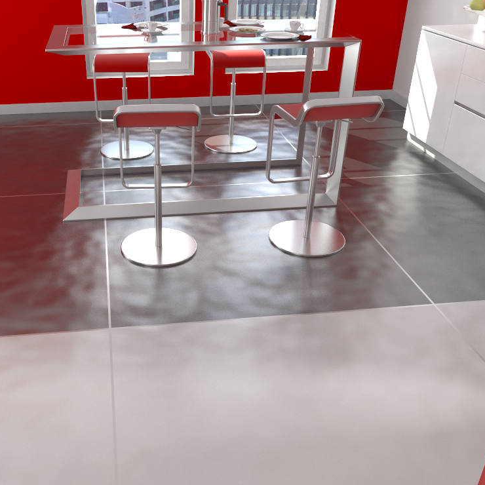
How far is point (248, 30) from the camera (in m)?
3.42
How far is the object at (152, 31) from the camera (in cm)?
343.5
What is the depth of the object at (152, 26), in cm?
362.3
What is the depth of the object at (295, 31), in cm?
341.2
